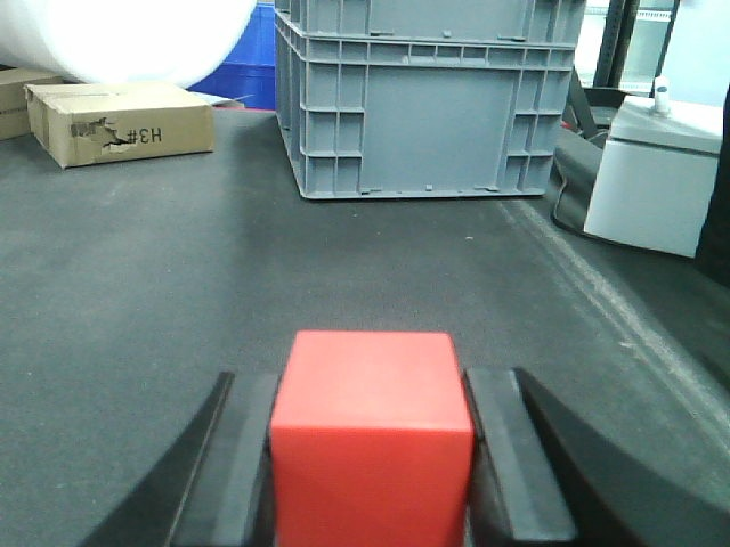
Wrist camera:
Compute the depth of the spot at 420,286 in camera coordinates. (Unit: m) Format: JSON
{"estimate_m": 0.628}

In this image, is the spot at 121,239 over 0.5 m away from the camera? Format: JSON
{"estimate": true}

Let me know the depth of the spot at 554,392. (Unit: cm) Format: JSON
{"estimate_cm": 47.5}

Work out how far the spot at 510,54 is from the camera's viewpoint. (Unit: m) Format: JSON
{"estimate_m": 0.795}

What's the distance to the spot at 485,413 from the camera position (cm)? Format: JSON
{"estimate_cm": 9.3}

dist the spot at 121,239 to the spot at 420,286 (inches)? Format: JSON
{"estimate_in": 14.4}

